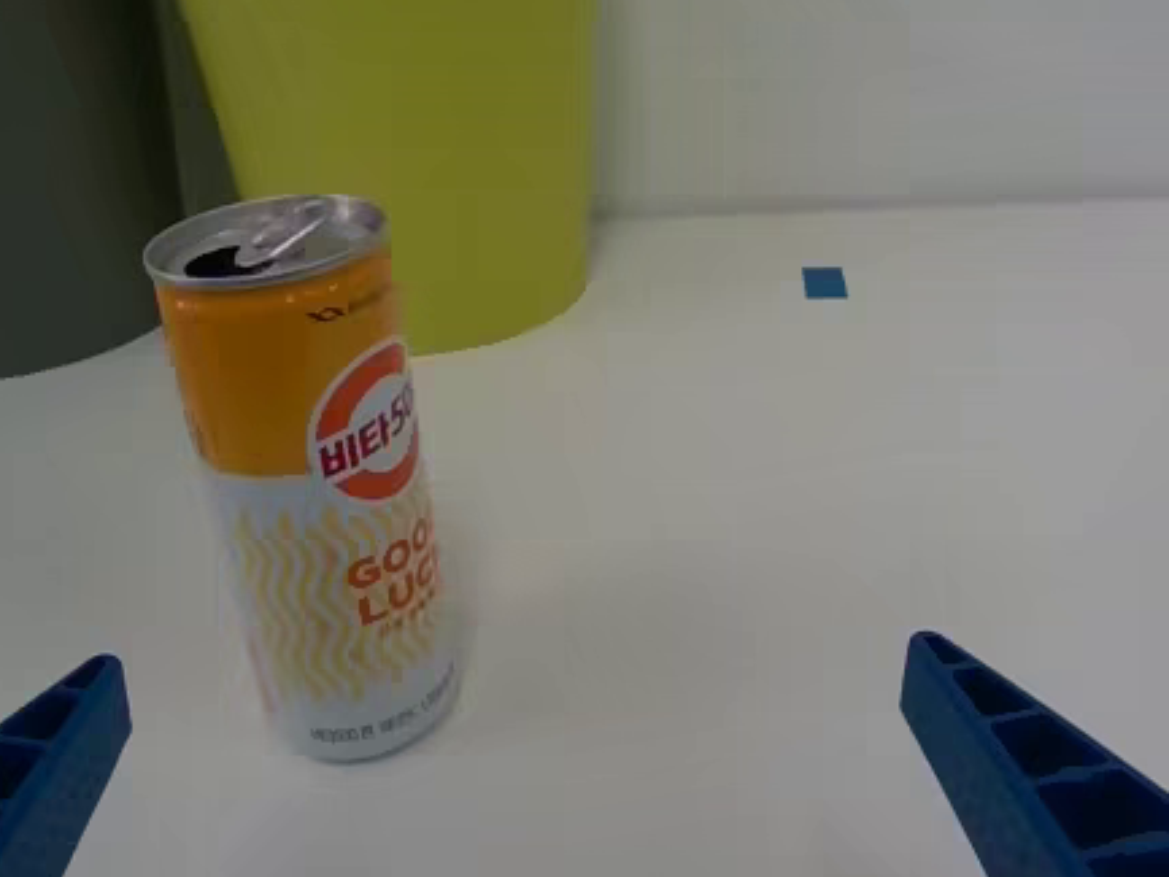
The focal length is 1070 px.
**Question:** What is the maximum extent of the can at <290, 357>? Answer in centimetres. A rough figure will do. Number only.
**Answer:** 14

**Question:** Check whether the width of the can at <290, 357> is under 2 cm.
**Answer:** nope

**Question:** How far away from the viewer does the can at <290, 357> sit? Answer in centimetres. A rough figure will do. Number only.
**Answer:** 21

